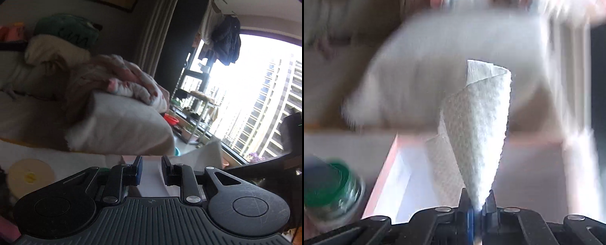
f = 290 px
the green-lidded jar seen at 333,191 vs the pink box seen at 393,172 nearer camera: the green-lidded jar
camera depth of the white paper towel seen at 479,128: 4.4 inches
farthest of the surface at 540,201 and the surface at 307,213: the surface at 540,201
